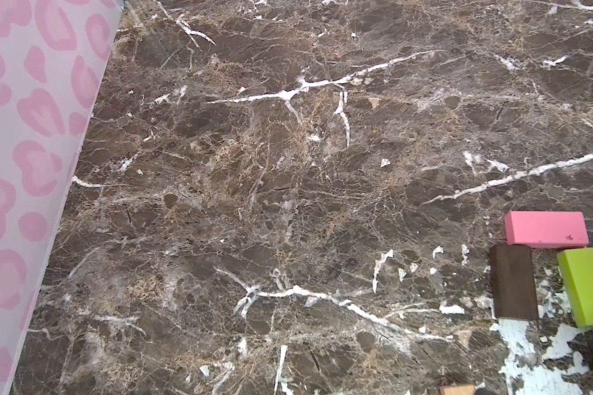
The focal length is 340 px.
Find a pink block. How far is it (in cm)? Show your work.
Pixel: (537, 229)
Endpoints: (546, 211), (546, 248)
Apparent span = 248 − 211 = 37 px
Real span ≈ 3.2 cm
Depth = focal length × real span / apparent span = 340 × 3.2 / 37 = 29.4 cm
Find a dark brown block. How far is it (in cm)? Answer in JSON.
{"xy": [510, 258], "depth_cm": 29.5}
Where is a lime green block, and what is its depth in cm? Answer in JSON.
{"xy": [590, 289], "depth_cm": 27.9}
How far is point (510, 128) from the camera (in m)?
0.354
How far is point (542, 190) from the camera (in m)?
0.327
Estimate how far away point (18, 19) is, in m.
0.389
